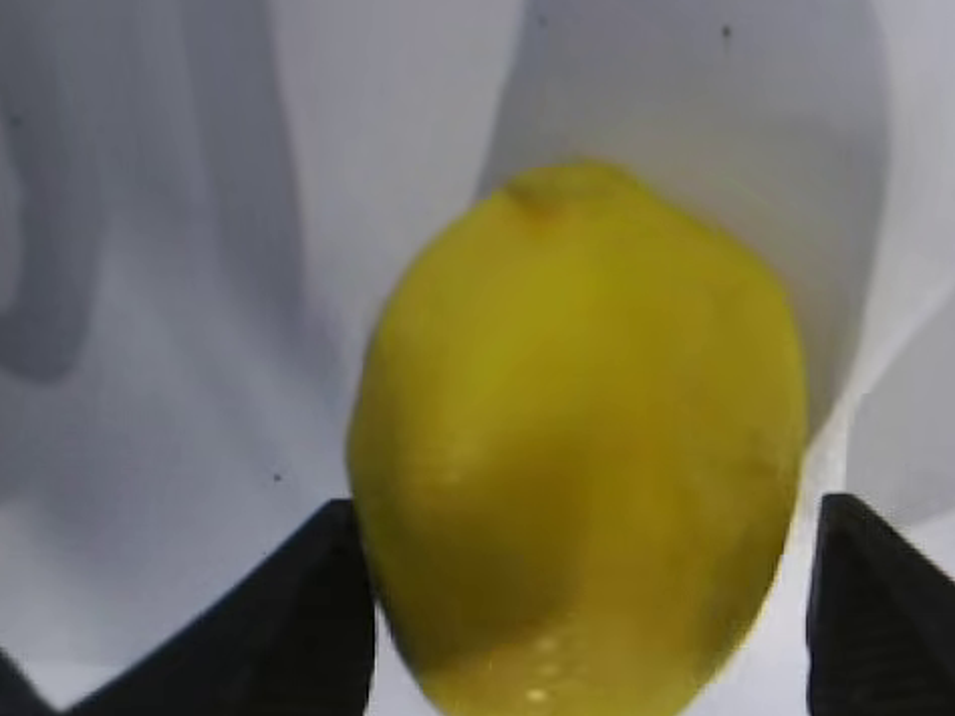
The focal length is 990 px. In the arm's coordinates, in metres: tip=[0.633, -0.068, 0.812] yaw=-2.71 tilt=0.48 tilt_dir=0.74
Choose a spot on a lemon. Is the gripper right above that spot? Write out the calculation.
Lemon: pixel (579, 545)
Going straight down, the gripper lands at: (583, 564)
Gap right in the picture ~ 0.005 m
Gap up in the picture ~ 0.015 m
Picture right, in the arm's axes = (cos(yaw), sin(yaw)) = (cos(-2.71), sin(-2.71)) = (-0.908, -0.418)
Picture up, in the arm's axes = (-sin(yaw), cos(yaw)) = (0.418, -0.908)
Move = gap right * picture right + gap up * picture up = 0.005 * (-0.908, -0.418) + 0.015 * (0.418, -0.908) = (0.002, -0.016) m
Goal = tip + move = (0.633, -0.068) + (0.002, -0.016) = (0.635, -0.084) m
Distance to move = sqrt(0.002**2 + (-0.016)**2) = 0.016 m
Lined up (within 0.02 m)? 0.016 < 0.02, so yes
